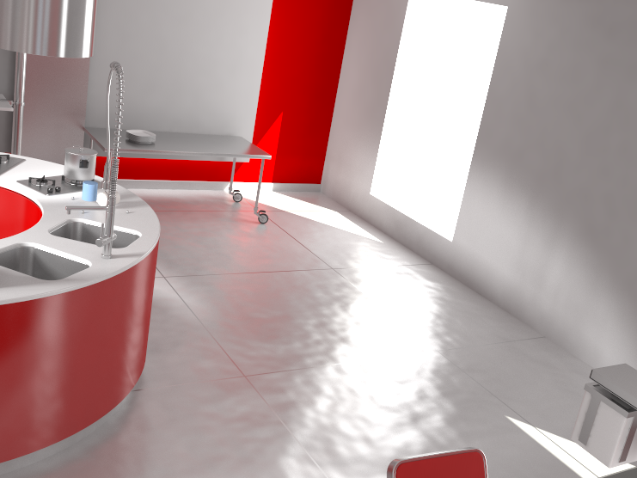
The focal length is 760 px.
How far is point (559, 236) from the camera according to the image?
5.82 metres

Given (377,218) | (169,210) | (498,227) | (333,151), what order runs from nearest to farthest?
(498,227), (169,210), (377,218), (333,151)

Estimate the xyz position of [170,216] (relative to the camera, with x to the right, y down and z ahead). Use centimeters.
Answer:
(-137, -21, 719)

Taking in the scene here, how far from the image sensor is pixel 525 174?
20.0 ft

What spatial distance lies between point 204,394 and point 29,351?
4.19 ft

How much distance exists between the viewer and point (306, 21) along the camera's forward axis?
806 cm

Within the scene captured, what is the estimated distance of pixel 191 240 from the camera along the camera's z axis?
6680 mm

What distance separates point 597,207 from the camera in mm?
5500

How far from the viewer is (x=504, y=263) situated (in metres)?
6.34

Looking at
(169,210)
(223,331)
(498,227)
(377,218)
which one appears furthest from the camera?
(377,218)

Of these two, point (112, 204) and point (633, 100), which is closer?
point (112, 204)

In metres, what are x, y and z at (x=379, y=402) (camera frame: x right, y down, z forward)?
(0.37, 0.99, 4.60)

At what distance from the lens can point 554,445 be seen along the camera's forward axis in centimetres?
445

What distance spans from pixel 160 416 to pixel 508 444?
197cm

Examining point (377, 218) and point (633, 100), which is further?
point (377, 218)

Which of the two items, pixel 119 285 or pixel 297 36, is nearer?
pixel 119 285

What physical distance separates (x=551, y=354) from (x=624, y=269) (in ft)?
2.80

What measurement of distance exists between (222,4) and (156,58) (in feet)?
2.66

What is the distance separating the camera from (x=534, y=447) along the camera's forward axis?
4399 mm

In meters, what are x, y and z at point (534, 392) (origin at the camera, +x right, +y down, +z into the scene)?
(1.44, 1.03, 5.05)

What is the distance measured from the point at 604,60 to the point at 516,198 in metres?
1.32

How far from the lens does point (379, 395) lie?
468cm

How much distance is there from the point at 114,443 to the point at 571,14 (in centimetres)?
439
